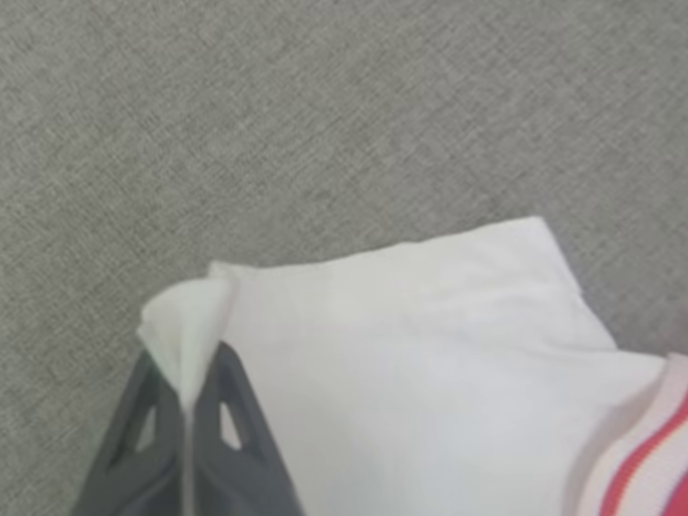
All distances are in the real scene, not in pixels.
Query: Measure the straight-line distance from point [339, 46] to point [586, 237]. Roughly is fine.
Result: Roughly 8 cm in a straight line.
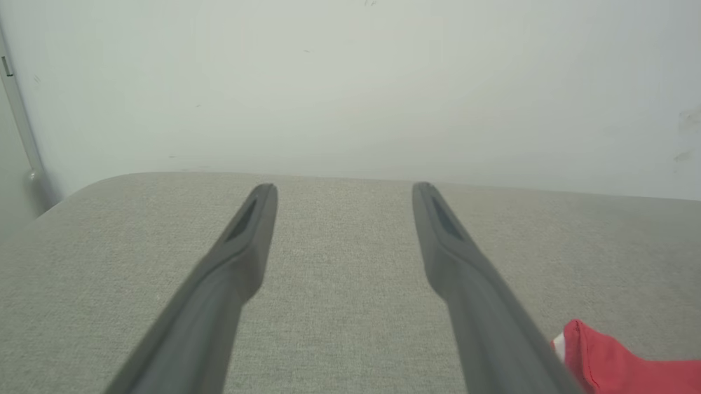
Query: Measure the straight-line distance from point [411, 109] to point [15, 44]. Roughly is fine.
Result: Roughly 75 cm in a straight line.
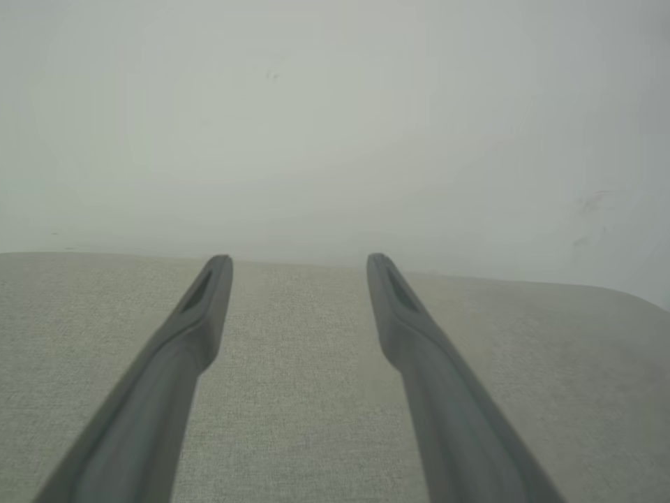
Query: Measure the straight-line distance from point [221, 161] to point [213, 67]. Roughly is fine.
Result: Roughly 15 cm in a straight line.
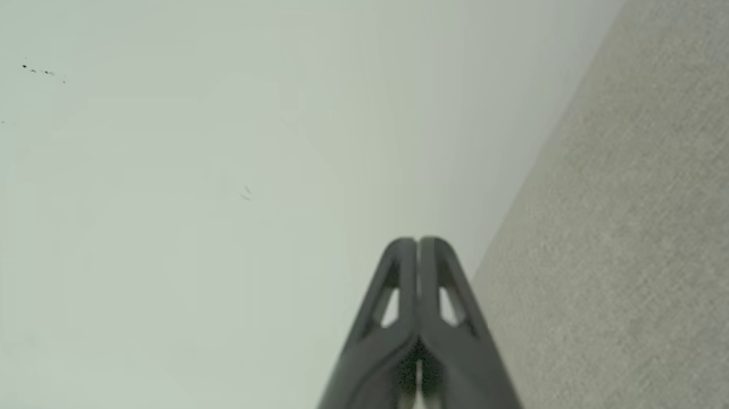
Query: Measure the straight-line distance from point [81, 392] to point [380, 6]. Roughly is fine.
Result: Roughly 82 cm in a straight line.
